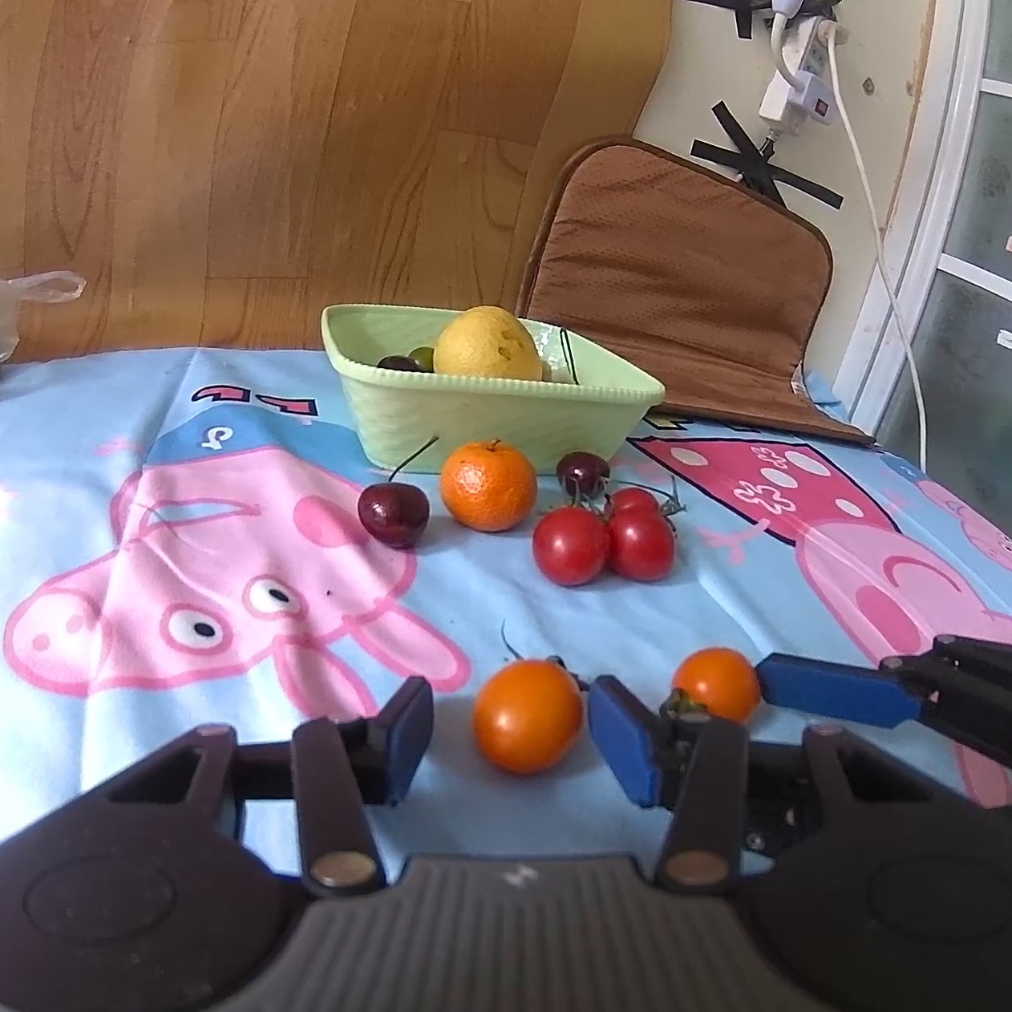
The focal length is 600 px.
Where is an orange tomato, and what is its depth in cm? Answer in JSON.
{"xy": [529, 710], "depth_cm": 14.9}
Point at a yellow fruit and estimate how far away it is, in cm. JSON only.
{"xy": [485, 342], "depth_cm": 30.9}
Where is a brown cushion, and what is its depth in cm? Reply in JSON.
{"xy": [658, 258], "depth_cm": 52.2}
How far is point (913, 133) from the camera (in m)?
0.51
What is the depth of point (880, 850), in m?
0.06
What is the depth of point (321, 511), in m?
0.23
